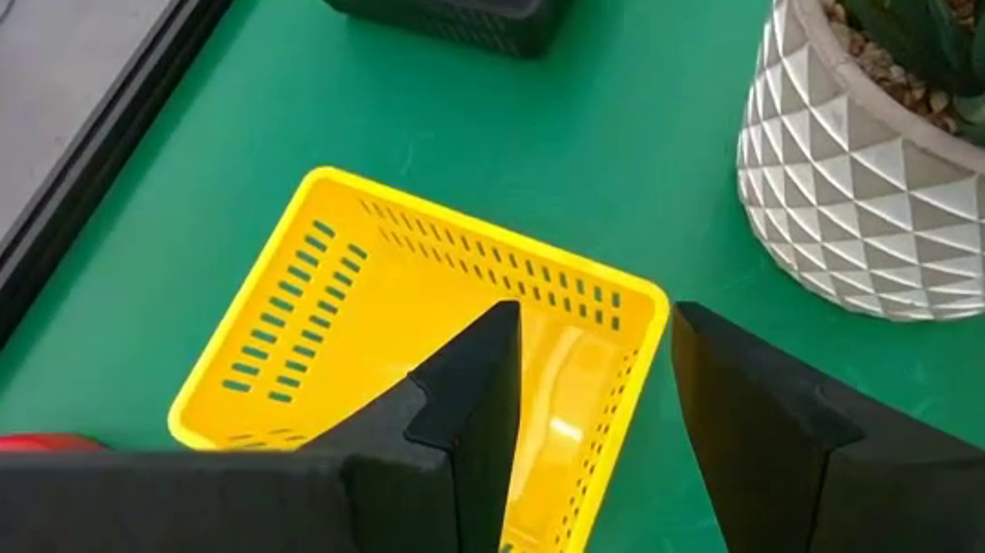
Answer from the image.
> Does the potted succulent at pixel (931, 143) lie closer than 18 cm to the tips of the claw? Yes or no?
Yes.
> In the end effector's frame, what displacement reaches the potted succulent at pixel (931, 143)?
8.0 cm right, then 2.8 cm up, then 3.8 cm forward.
